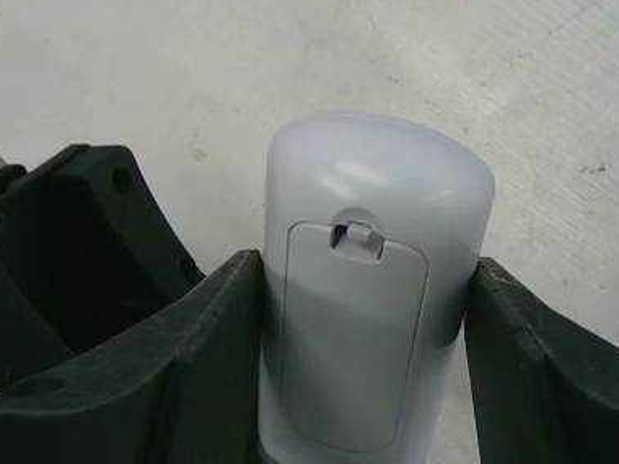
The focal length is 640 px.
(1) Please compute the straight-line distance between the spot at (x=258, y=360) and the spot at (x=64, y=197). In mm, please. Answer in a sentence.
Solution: The spot at (x=258, y=360) and the spot at (x=64, y=197) sit about 72 millimeters from each other.
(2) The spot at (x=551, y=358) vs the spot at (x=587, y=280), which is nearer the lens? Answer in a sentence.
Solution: Of the spot at (x=551, y=358) and the spot at (x=587, y=280), the camera is closer to the spot at (x=551, y=358).
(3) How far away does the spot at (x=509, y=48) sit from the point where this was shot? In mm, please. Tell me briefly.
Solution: The spot at (x=509, y=48) is at a depth of 331 millimeters.
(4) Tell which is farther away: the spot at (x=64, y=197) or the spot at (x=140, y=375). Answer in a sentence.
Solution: In this photo, of the spot at (x=64, y=197) and the spot at (x=140, y=375), the more distant one is the spot at (x=64, y=197).
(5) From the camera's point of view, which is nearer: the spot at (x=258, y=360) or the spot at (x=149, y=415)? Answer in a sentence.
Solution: Between the spot at (x=258, y=360) and the spot at (x=149, y=415), the one closer to the camera is the spot at (x=149, y=415).
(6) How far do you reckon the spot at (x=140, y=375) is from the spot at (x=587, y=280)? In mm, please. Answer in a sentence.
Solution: A string stretched from the spot at (x=140, y=375) to the spot at (x=587, y=280) would measure 277 millimeters.
